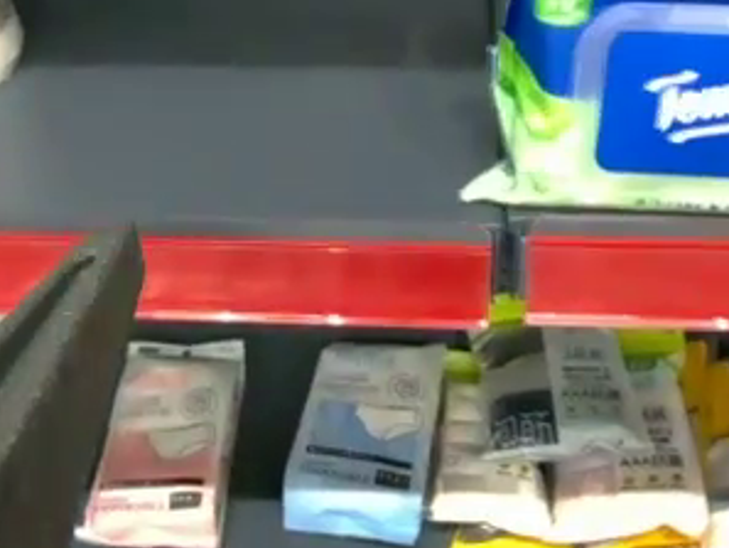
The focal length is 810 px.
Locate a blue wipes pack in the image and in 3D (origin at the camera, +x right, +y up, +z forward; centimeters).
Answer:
(720, 72), at (14.0, 7.9, 31.6)

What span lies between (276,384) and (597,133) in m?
0.554

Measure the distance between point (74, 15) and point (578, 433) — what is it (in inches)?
19.11

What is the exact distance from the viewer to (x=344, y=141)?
0.414 meters

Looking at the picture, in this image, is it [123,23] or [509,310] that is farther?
[123,23]

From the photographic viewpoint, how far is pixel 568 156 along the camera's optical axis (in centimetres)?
33.9

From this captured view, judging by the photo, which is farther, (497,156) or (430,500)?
(430,500)

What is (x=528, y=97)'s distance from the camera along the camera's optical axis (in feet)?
1.120

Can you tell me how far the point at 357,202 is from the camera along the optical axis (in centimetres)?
37.6

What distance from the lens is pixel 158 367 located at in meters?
0.787

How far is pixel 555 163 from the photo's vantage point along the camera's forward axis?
34.2cm

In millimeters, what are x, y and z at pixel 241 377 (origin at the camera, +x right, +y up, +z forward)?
(-121, -101, 794)

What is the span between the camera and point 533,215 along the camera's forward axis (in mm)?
359

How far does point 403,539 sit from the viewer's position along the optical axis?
2.257 feet

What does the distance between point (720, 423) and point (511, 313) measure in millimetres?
450

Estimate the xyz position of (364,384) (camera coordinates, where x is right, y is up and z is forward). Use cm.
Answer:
(-0.1, -10.5, 76.9)

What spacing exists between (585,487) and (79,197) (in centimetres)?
48.0

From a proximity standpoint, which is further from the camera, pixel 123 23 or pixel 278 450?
pixel 278 450
